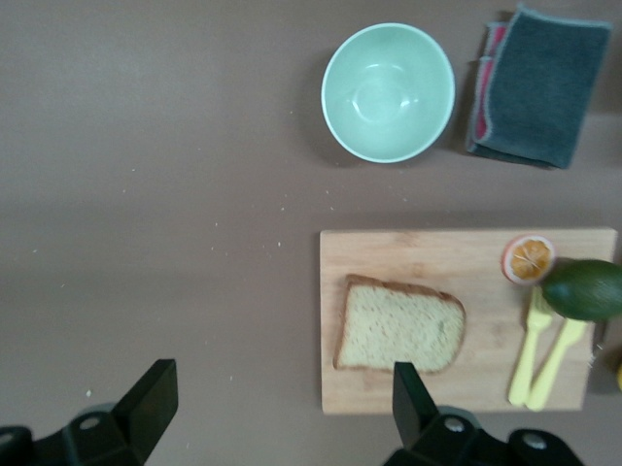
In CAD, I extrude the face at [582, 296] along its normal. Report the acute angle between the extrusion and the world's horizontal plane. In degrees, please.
58
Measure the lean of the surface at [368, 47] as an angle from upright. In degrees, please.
35
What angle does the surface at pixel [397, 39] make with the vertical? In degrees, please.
35
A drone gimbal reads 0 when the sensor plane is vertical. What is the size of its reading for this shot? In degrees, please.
75
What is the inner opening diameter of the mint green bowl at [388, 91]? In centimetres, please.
11.1
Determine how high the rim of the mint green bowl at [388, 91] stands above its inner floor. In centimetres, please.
4.3
